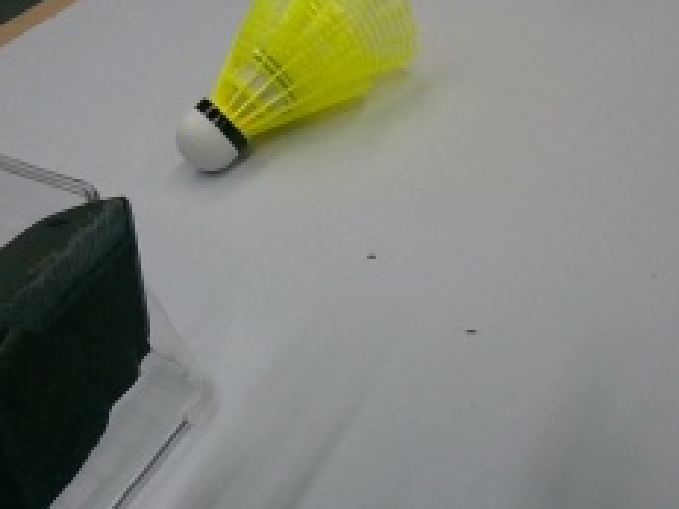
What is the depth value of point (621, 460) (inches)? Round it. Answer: The depth is 6 inches.
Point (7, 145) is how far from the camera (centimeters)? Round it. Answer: That's 34 centimeters.
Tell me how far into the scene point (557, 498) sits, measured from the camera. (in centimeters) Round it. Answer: About 15 centimeters from the camera.
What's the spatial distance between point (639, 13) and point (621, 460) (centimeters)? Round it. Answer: About 23 centimeters apart.
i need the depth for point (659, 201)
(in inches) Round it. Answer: Approximately 8 inches.
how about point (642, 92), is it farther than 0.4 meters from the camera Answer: no
